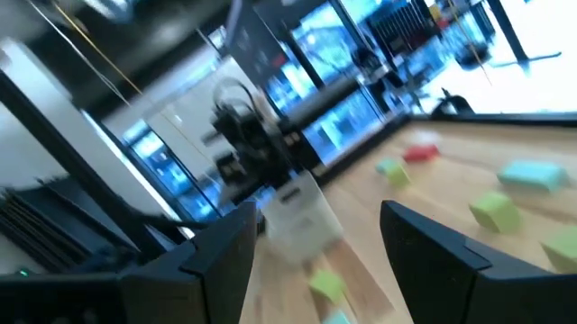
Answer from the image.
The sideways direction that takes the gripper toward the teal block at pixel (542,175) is right.
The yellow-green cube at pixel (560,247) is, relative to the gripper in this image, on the right.
